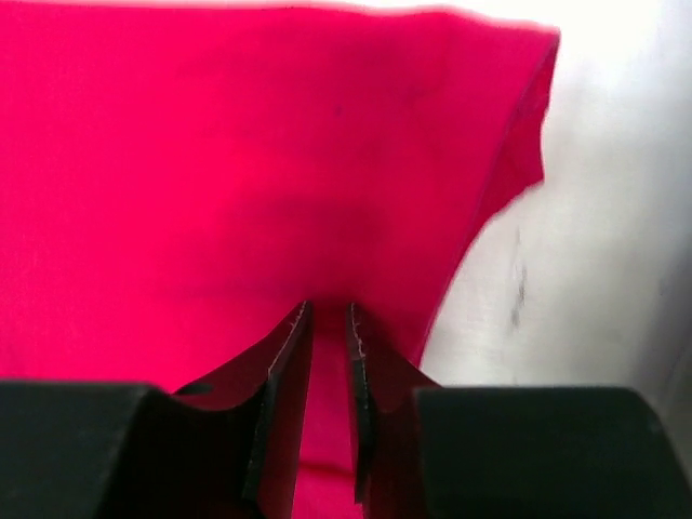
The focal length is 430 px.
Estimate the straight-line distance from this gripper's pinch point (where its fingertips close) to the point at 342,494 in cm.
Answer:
8.0

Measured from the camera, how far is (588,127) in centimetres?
13.0

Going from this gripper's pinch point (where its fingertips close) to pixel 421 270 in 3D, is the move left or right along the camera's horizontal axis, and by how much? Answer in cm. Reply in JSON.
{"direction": "right", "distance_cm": 3.2}

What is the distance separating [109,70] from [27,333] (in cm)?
11.0

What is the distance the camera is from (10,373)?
0.578 ft

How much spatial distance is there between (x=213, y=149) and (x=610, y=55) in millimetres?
127

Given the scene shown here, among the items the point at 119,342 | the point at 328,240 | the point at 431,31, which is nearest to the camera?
the point at 431,31

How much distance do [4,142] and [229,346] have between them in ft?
0.362

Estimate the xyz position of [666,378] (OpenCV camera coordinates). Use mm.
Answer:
(114, 40, 149)

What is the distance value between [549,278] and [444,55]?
0.264 ft

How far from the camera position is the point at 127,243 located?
15.8cm

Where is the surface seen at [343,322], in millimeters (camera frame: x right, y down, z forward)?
(-1, 21, 154)

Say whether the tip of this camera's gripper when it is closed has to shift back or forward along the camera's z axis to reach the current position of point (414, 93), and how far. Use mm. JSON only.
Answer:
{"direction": "back", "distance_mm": 20}

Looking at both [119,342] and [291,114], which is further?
[119,342]

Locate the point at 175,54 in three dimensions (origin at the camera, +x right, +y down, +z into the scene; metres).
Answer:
(-0.056, -0.070, 0.138)

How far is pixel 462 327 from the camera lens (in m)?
0.153

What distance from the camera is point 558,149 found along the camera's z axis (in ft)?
0.435

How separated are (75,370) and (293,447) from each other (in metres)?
0.126

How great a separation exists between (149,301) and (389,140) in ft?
0.356

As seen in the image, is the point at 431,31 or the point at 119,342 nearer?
the point at 431,31

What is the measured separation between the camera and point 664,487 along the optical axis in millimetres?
29

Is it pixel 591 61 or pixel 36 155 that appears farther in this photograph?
pixel 36 155

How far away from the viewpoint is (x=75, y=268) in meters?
0.163

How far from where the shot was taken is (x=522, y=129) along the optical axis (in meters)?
0.128

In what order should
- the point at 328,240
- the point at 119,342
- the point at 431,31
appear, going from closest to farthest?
the point at 431,31 < the point at 328,240 < the point at 119,342

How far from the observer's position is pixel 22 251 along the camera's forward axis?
163mm

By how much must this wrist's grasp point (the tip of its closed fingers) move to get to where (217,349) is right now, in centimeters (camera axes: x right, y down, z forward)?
(-4.4, 1.6, 1.5)
